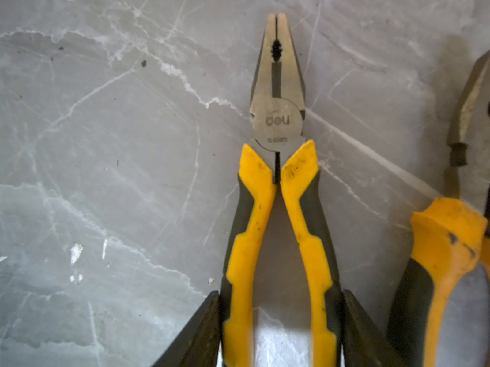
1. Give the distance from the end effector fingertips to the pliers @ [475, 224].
85 mm
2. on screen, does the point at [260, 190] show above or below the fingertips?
above
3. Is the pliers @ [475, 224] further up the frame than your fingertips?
yes
